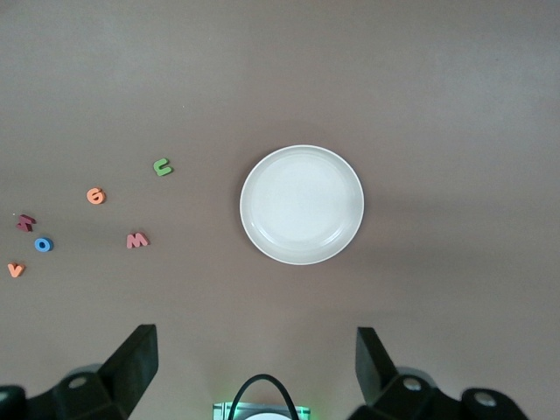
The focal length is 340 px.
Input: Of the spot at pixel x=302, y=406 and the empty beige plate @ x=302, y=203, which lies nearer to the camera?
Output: empty beige plate @ x=302, y=203
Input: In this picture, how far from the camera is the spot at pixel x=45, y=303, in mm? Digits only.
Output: 609
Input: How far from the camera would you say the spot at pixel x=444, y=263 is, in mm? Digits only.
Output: 597
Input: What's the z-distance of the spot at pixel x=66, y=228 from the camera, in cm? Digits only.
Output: 57.0
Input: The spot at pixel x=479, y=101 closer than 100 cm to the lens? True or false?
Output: true
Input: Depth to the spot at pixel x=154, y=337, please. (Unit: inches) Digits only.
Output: 5.9
